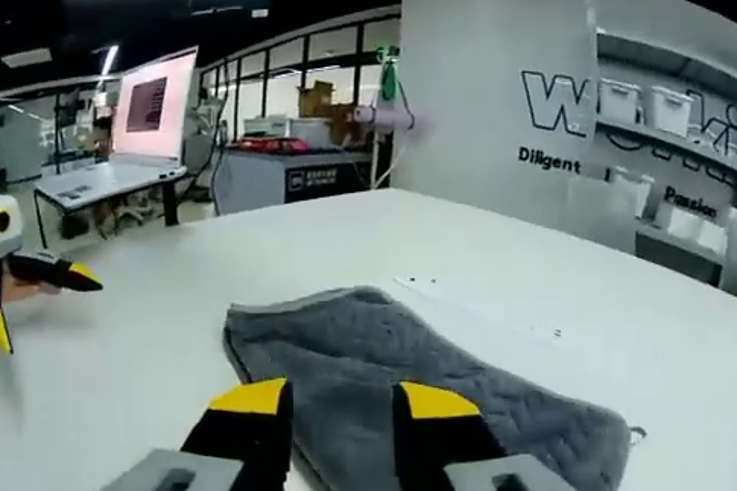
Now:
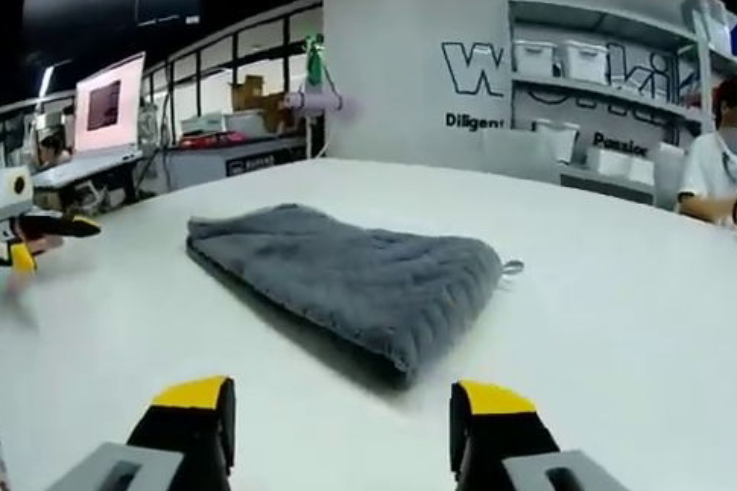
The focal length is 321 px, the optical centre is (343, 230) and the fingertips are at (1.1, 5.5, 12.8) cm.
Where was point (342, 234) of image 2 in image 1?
[447, 373]
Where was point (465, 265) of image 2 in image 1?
[604, 467]
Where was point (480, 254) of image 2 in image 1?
[620, 447]
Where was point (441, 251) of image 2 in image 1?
[580, 438]
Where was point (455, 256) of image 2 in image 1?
[595, 449]
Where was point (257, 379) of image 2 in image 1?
out of view
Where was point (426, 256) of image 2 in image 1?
[562, 443]
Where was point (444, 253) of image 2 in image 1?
[584, 442]
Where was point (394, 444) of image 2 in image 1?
out of view
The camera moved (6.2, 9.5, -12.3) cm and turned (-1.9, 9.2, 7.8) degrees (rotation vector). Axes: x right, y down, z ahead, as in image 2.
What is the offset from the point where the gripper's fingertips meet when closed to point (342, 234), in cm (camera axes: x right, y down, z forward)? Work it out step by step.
Same point in image 1: (447, 373)
Lens distortion: too large to triangulate
Depth ≈ 37.0 cm
Right of the camera = (x − centre x) × depth / focal length = (342 − 343) × 37.0 / 321 = -0.1 cm
Down from the camera = (y − centre y) × depth / focal length = (234 − 230) × 37.0 / 321 = 0.5 cm
Offset = (right, down, depth) − fingertips = (-0.1, 0.5, 37.0) − (1.1, 5.5, 12.8) = (-1.2, -5.0, 24.2) cm
Between the fingers? no
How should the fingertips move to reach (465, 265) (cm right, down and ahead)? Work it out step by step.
Same point in image 1: (604, 467)
Lens distortion: too large to triangulate
Depth ≈ 26.2 cm
Right of the camera ≈ 10.5 cm
Down from the camera ≈ 3.0 cm
Offset = (right, down, depth) − fingertips = (10.5, 3.0, 26.2) − (1.1, 5.5, 12.8) = (9.4, -2.5, 13.4) cm
Between the fingers? no
